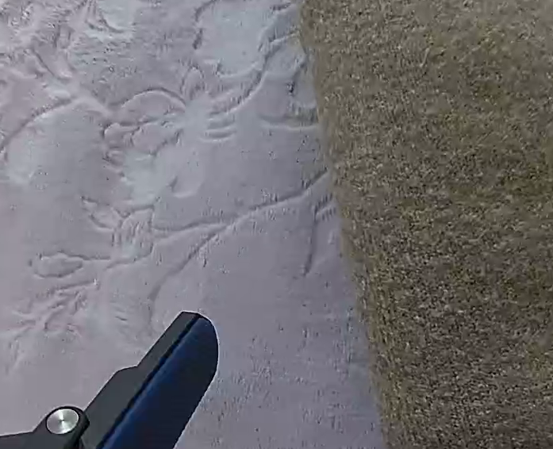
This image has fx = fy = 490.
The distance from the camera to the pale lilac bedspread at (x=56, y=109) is 0.176 m.
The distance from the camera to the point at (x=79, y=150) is 0.170 m.
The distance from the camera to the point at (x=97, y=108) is 0.172 m.
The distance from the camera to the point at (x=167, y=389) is 0.097 m.
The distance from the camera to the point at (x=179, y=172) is 0.161 m.
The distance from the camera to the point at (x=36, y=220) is 0.169 m.
